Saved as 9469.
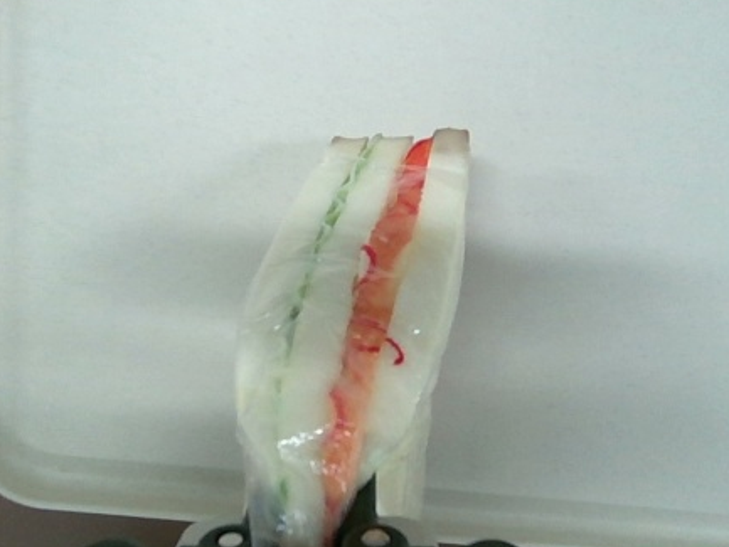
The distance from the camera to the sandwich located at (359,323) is 6.0 inches.
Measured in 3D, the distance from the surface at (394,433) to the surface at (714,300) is 7.4 inches.
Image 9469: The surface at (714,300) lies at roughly 10.6 inches from the camera.
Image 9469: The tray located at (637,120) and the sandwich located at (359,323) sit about 6.3 inches from each other.
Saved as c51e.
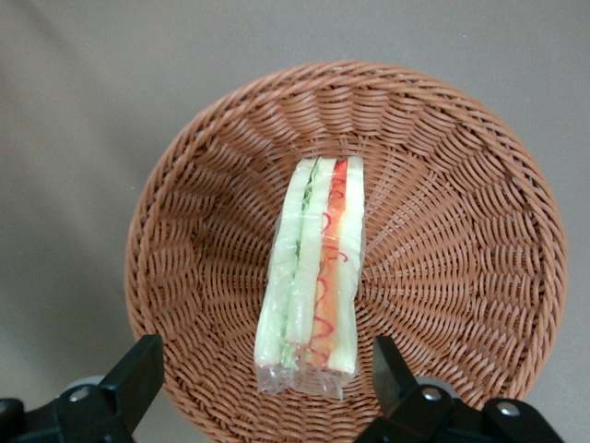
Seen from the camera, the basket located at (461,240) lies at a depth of 10.6 inches.
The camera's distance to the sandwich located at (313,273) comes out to 7.5 inches.
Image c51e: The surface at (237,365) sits 11.6 inches from the camera.
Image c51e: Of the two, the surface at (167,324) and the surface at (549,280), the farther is the surface at (167,324).
